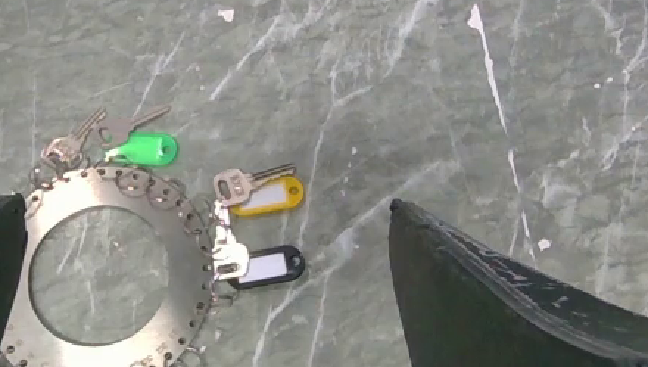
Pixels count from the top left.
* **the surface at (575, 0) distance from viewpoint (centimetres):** 47.8
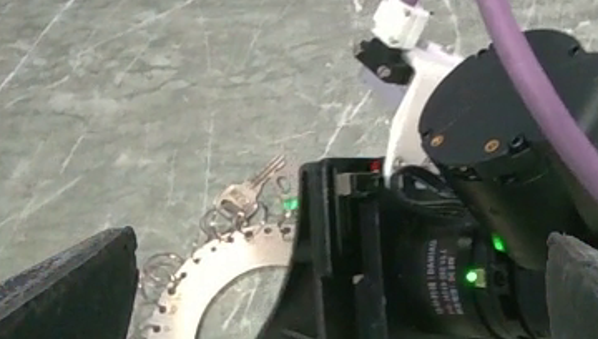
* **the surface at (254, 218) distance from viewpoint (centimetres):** 44.5
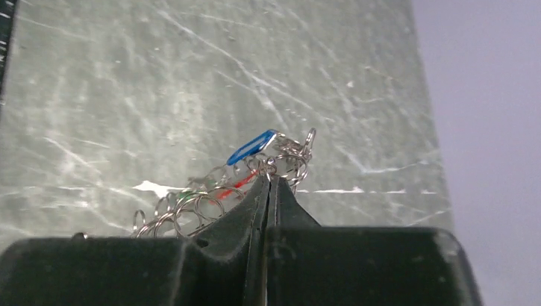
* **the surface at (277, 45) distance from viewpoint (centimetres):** 45.8
